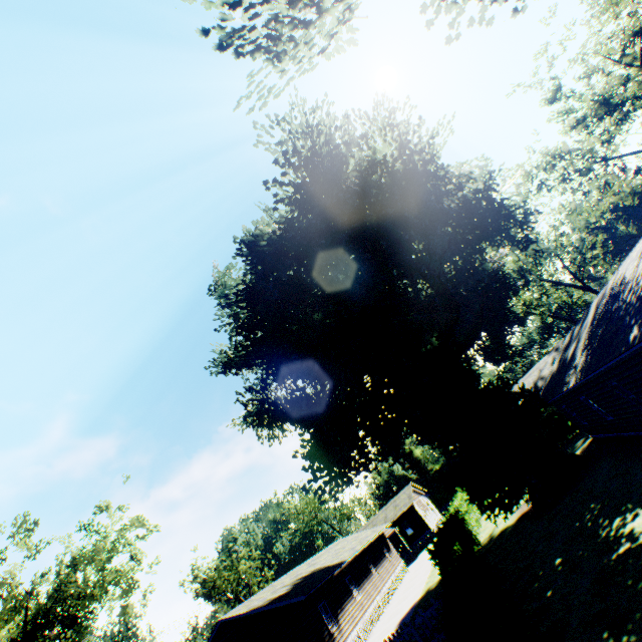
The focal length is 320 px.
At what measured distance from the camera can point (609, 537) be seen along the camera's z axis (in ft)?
33.6

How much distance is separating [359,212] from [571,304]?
53.7 metres

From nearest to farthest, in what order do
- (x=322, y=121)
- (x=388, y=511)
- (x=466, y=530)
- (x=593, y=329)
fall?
(x=593, y=329) < (x=322, y=121) < (x=466, y=530) < (x=388, y=511)

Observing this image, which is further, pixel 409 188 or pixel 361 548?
pixel 361 548

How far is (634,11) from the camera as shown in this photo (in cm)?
2561

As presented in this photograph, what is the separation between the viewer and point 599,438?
69.7 ft

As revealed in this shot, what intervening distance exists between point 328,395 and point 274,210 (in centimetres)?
1559

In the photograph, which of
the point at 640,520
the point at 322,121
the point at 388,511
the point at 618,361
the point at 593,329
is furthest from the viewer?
the point at 388,511

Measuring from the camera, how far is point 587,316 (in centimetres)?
1900

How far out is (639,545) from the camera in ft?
28.7

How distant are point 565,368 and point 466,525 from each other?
1321 centimetres

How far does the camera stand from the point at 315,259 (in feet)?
69.2

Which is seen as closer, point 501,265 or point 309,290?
point 309,290

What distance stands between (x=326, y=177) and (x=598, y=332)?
13.6 metres

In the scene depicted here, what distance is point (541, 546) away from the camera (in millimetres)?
13688

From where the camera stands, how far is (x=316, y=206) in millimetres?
15578

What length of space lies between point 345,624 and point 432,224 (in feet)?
92.7

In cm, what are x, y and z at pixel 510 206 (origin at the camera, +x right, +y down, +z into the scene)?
(1301, -791, 2209)

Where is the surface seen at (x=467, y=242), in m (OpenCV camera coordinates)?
(9.91, -5.31, 21.66)

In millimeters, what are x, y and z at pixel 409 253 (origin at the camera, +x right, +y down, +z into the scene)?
(5613, -4281, 20297)

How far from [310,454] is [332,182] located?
66.5 feet

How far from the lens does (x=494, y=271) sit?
27719mm

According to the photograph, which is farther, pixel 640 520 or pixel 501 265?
pixel 501 265
